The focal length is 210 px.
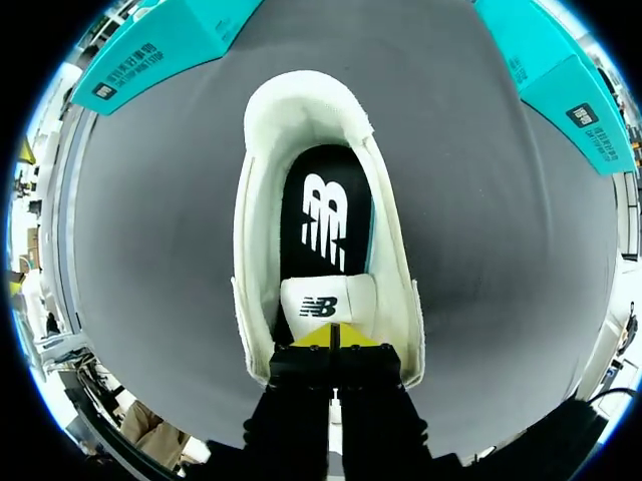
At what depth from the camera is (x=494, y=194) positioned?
16.6cm

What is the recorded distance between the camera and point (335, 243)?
124 millimetres

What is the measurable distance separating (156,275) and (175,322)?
2.38 inches

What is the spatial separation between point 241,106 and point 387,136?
0.150 metres

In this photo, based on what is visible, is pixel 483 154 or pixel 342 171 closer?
pixel 342 171

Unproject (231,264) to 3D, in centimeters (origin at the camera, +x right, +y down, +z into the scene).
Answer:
(-9.8, 1.6, 17.7)

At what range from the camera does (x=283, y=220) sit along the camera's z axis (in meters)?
0.126

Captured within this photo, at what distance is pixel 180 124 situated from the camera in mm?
166

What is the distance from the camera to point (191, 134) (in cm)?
16.7

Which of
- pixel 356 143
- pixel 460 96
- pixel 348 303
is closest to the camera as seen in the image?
pixel 356 143

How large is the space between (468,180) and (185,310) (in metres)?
0.325

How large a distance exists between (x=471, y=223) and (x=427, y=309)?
9.1 cm

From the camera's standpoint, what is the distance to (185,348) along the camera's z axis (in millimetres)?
189

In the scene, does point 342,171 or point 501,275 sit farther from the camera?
point 501,275

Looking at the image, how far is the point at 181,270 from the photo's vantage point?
18.0cm

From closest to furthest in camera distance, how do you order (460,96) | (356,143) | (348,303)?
(356,143)
(348,303)
(460,96)

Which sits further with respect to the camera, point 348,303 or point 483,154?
point 483,154

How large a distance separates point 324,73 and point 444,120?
0.424ft

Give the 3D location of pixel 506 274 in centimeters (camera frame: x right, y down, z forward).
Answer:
(18.2, 3.0, 17.2)

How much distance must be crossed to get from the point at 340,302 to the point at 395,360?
0.050 meters

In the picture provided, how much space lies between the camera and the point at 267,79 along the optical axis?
16.1 cm

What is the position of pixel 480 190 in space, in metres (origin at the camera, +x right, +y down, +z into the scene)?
(0.140, -0.054, 0.166)

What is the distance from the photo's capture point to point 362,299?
0.378 ft
